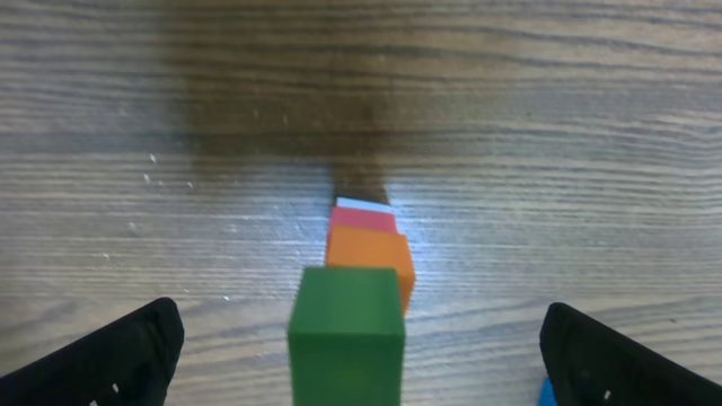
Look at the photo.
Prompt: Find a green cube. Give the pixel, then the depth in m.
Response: (346, 332), 0.076 meters

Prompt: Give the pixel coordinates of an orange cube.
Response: (378, 258)

